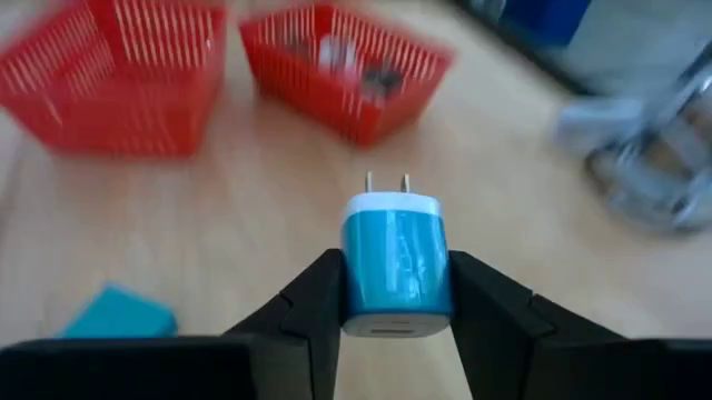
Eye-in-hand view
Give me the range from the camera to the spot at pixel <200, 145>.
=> Approximately 9.9 inches
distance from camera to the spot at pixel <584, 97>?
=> Approximately 15.1 inches
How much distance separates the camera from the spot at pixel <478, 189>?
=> Approximately 10.5 inches
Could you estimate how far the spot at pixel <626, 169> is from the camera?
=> Approximately 10.9 inches
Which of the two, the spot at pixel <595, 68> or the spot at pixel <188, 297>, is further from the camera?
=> The spot at pixel <595, 68>
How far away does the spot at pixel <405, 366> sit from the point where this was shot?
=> Approximately 6.8 inches
